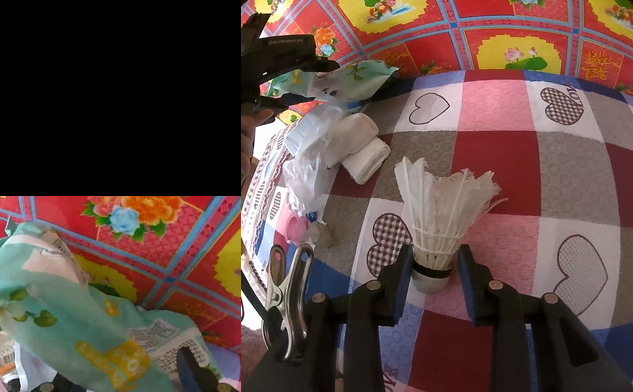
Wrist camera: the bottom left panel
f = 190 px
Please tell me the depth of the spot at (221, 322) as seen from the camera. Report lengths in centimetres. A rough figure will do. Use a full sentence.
The spot at (221, 322) appears at a camera distance of 20 cm.
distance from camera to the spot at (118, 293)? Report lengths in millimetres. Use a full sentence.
The spot at (118, 293) sits 223 mm from the camera.
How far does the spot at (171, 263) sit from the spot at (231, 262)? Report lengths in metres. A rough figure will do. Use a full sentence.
distance from the spot at (231, 262) to the spot at (171, 263) is roughly 0.05 m
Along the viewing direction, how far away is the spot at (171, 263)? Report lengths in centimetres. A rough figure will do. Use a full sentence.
The spot at (171, 263) is at a depth of 16 cm.
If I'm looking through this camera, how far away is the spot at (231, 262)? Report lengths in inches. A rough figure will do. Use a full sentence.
The camera is separated from the spot at (231, 262) by 5 in.
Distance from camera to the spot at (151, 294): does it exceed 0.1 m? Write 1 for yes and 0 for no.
1
